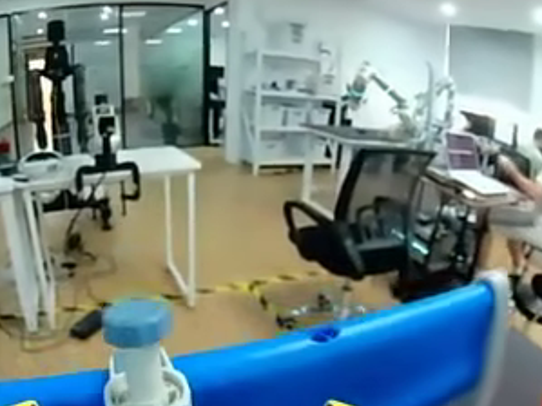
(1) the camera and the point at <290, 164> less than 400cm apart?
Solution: no
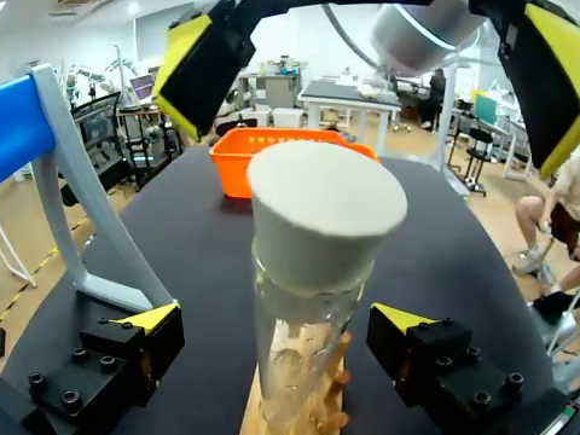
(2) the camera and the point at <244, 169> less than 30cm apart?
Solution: no
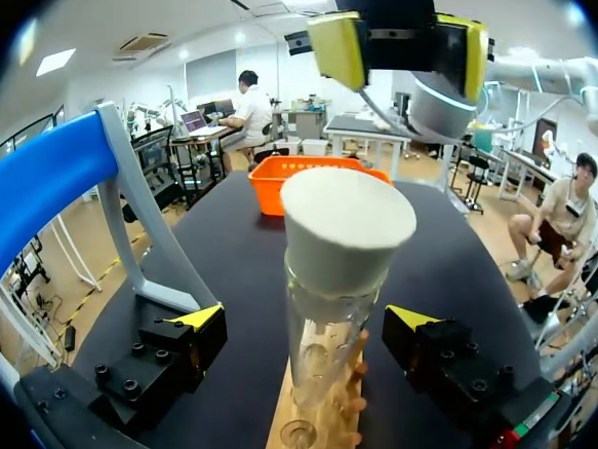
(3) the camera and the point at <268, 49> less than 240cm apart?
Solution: no
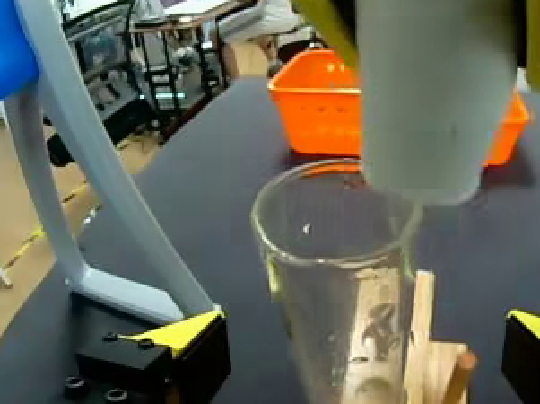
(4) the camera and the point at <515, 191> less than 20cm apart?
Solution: no
